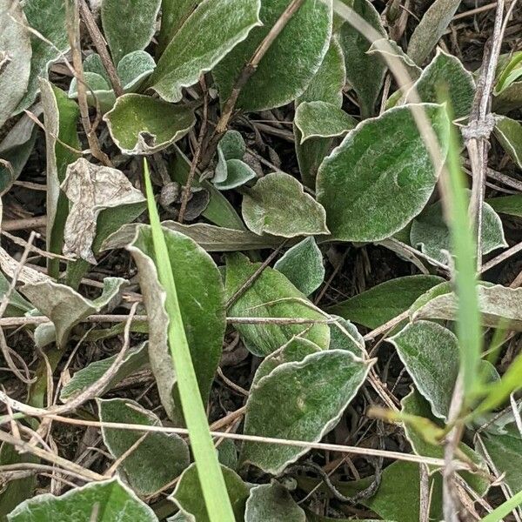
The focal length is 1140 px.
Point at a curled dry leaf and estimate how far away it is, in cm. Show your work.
Pixel: (91, 202)
Edges: (70, 254), (107, 167)
Apparent size = √((107 - 70)² + (254 - 167)²) = 95 px
Physical size ≈ 1.5 cm
Depth = focal length · physical size / apparent size = 1140 · 1.5 / 95 = 18.0 cm
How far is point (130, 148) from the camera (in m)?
0.184
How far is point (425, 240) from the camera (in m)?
0.197
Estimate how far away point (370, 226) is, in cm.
18.9
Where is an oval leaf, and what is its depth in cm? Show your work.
Pixel: (191, 307)
Edges: (170, 230), (179, 418)
Apparent size = √((179 - 170)² + (418 - 230)²) = 188 px
Physical size ≈ 2.7 cm
Depth = focal length · physical size / apparent size = 1140 · 2.7 / 188 = 16.4 cm
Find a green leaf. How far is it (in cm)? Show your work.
Pixel: (185, 356)
Edges: (143, 160), (217, 520)
Apparent size = √((217 - 143)² + (520 - 160)²) = 368 px
Physical size ≈ 4.8 cm
Depth = focal length · physical size / apparent size = 1140 · 4.8 / 368 = 14.9 cm
